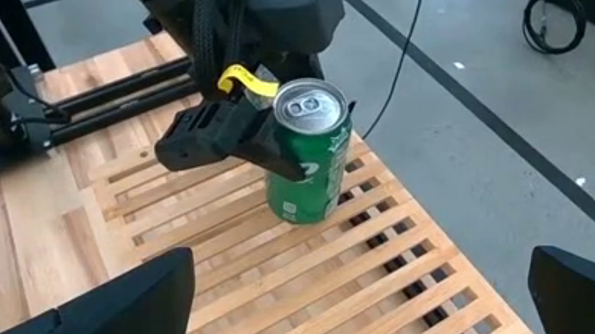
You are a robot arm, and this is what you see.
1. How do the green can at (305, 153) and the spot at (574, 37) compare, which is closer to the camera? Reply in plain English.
Of the green can at (305, 153) and the spot at (574, 37), the camera is closer to the green can at (305, 153).
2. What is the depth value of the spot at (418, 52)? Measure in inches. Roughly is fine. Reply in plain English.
The spot at (418, 52) sits 86 inches from the camera.
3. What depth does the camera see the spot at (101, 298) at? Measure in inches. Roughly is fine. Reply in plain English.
The camera sees the spot at (101, 298) at a depth of 3 inches.
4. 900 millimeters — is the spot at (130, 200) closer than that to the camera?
Yes
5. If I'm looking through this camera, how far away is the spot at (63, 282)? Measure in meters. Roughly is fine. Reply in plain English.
The distance between the lens and the spot at (63, 282) is 0.61 meters.
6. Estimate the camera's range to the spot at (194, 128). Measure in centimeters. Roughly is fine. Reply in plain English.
In this image, the depth of the spot at (194, 128) is roughly 29 centimeters.
